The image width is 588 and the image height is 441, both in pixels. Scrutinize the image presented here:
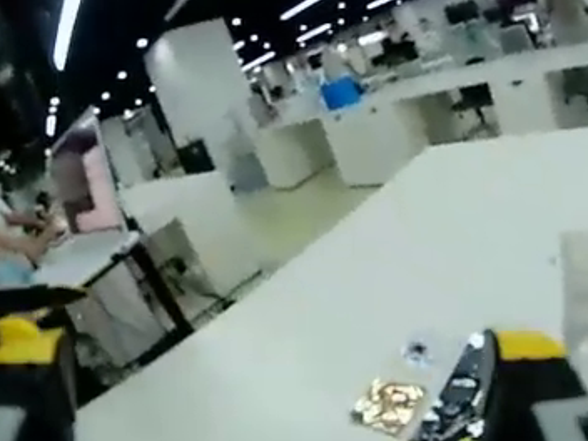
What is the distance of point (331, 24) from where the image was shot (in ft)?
16.562

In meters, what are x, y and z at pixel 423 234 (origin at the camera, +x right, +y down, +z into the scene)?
(0.234, 0.029, 0.604)

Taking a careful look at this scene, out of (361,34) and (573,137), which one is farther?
(361,34)

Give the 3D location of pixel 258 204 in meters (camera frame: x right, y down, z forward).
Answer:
(-0.395, -0.174, 3.843)

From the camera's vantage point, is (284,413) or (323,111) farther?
(323,111)

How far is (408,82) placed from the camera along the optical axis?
3.050m

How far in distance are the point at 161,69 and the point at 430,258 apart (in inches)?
186.10

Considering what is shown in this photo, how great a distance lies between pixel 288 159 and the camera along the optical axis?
148.01 inches

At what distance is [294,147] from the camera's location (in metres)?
3.770

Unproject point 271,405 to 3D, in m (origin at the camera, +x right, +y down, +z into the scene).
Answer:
(-0.024, 0.221, 0.376)

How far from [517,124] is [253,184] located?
3.372 meters

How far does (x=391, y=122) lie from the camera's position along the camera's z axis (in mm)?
2539

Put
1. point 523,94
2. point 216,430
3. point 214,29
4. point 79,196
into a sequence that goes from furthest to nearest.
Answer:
point 214,29 > point 523,94 > point 79,196 > point 216,430

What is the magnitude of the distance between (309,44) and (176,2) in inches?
92.37

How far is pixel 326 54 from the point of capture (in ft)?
15.279

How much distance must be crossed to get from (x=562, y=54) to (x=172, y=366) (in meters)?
2.922

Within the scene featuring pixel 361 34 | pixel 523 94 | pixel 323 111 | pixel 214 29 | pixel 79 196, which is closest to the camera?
pixel 79 196

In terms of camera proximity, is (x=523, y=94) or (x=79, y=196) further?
(x=523, y=94)

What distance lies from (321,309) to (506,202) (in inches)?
15.34

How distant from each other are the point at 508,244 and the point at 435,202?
249mm

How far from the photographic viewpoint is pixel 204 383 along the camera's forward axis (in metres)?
0.446

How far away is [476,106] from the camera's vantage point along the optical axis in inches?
107.12

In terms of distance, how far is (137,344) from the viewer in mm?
1558
